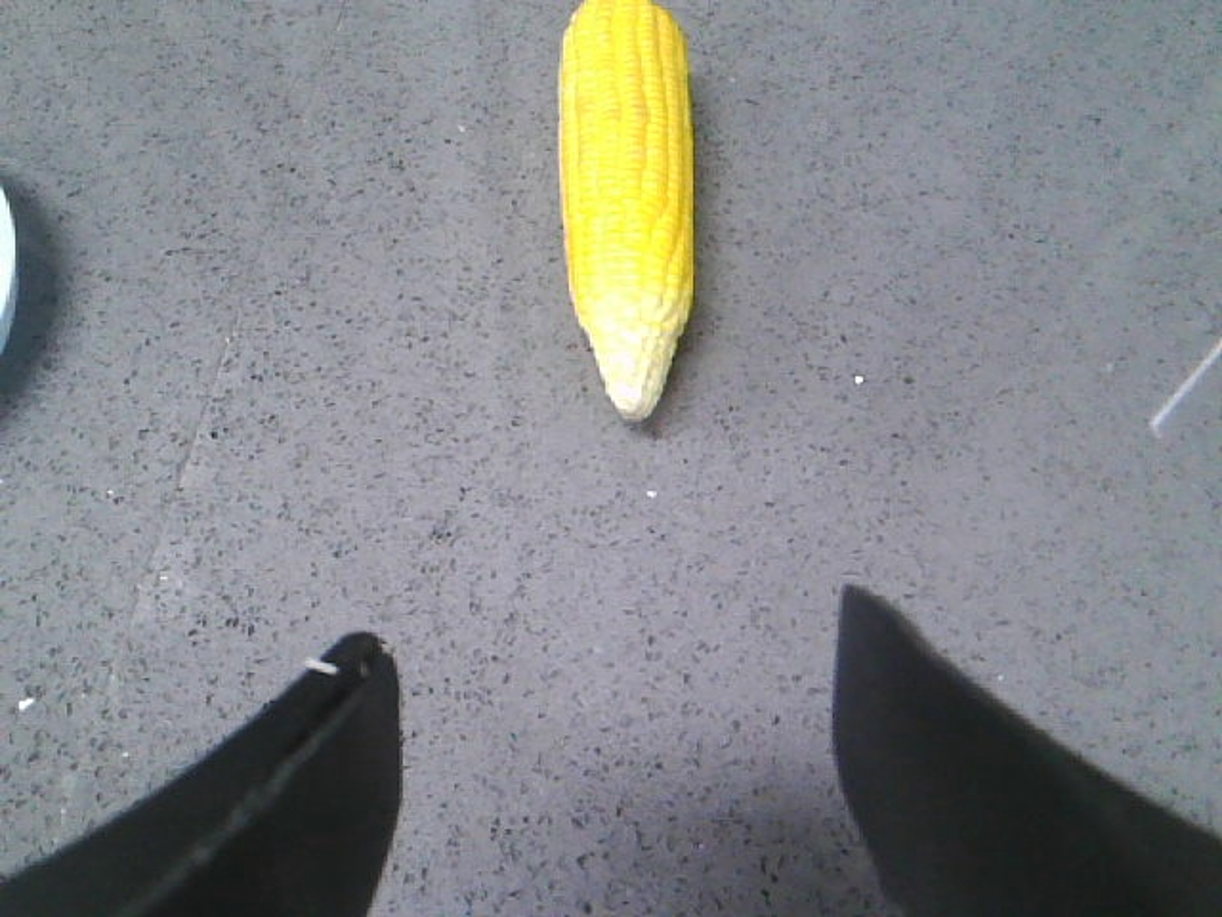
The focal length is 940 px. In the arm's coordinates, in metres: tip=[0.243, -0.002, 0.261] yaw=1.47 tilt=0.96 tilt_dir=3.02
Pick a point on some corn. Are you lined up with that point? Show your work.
Corn: at (625, 104)
Spot straight below the gripper: (615, 896)
Offset right in the picture: about 0.007 m
Offset up in the picture: about 0.245 m
Picture right, in the arm's axes = (cos(yaw), sin(yaw)) = (cos(1.47), sin(1.47)) = (0.101, 0.995)
Picture up, in the arm's axes = (-sin(yaw), cos(yaw)) = (-0.995, 0.101)
Move = offset right * picture right + offset up * picture up = 0.007 * (0.101, 0.995) + 0.245 * (-0.995, 0.101) = (-0.243, 0.032) m
Target = tip + move = (0.243, -0.002) + (-0.243, 0.032) = (0.000, 0.030) m
Distance to move = sqrt((-0.243)^2 + 0.032^2) = 0.245 m
Lined up (within 0.02 m)? 0.245 >= 0.02, so no
